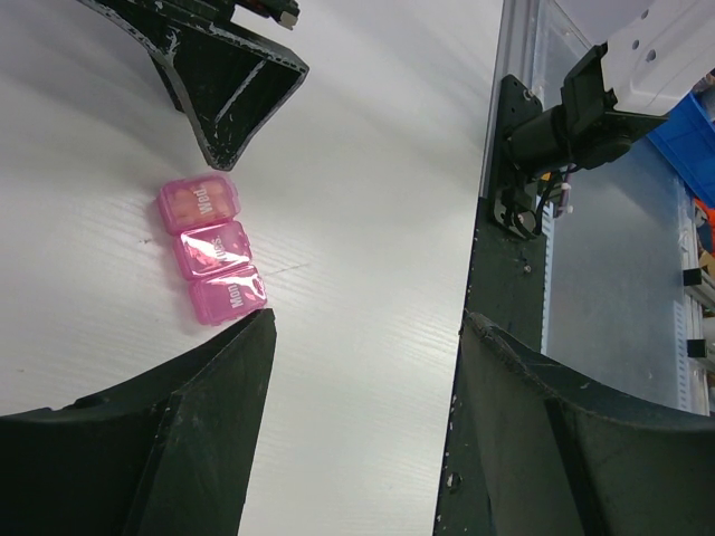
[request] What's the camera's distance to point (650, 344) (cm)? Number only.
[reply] 62.1
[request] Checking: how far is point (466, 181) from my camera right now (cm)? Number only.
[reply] 44.3
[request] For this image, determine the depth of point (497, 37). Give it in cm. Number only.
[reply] 53.2
